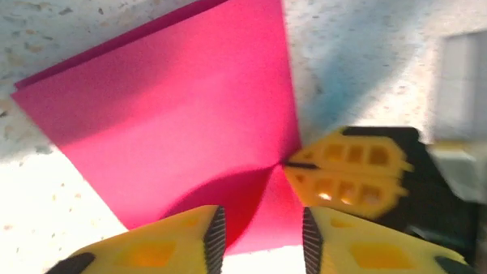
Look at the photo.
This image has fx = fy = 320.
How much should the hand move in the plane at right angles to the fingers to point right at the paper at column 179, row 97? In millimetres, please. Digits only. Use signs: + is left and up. [32, 21]
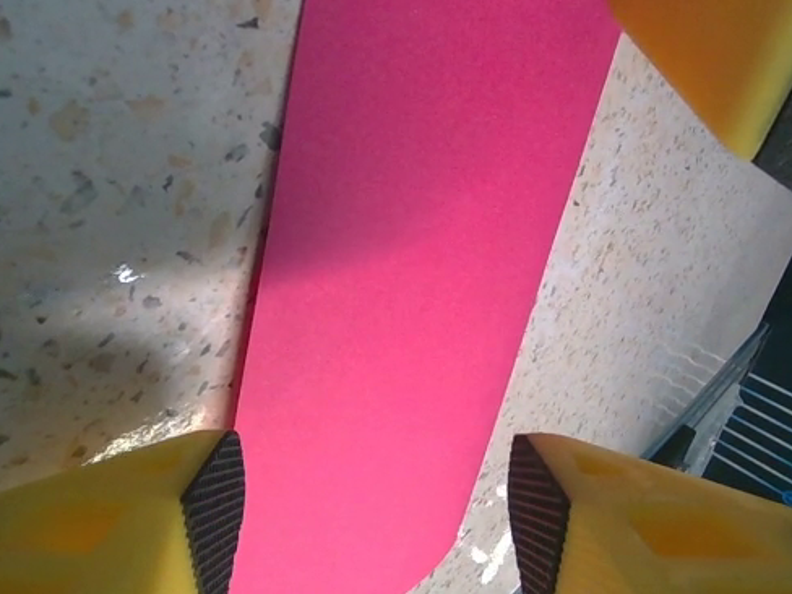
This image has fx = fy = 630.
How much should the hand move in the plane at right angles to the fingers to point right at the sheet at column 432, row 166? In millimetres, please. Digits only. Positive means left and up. [-10, 30]
